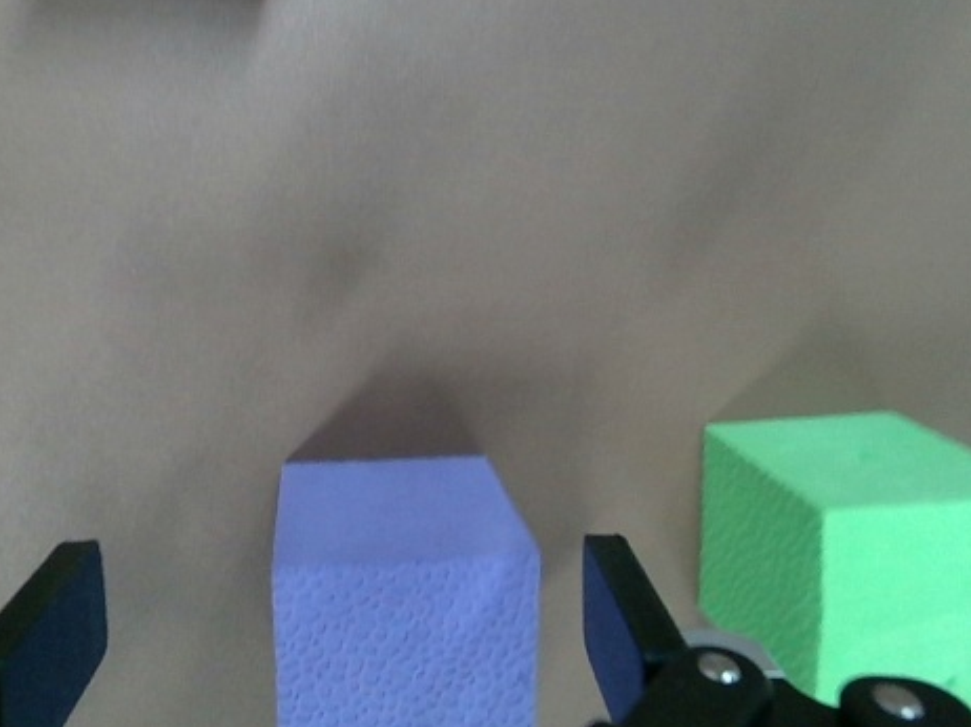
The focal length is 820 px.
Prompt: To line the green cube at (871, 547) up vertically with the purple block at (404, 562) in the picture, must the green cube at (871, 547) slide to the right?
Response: no

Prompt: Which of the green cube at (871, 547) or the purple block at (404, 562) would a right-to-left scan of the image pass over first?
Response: the green cube

